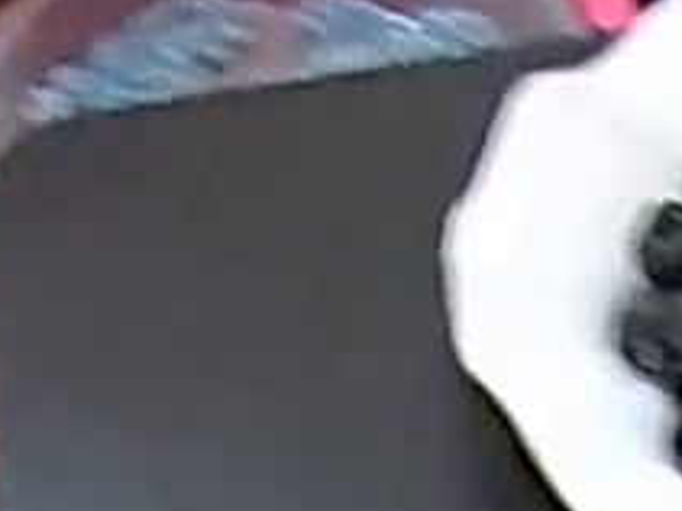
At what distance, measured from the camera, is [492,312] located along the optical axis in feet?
1.346

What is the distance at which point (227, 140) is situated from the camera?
1.542 feet

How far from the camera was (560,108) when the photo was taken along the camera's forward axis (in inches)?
17.46

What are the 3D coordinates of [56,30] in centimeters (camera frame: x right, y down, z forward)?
(-11.8, -9.3, 89.4)

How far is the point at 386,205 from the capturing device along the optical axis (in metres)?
0.449

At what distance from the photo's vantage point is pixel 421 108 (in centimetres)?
46.4

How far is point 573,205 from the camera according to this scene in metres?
0.429

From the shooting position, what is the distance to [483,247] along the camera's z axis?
0.421 meters

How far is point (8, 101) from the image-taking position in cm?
86.3

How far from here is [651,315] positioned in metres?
0.398
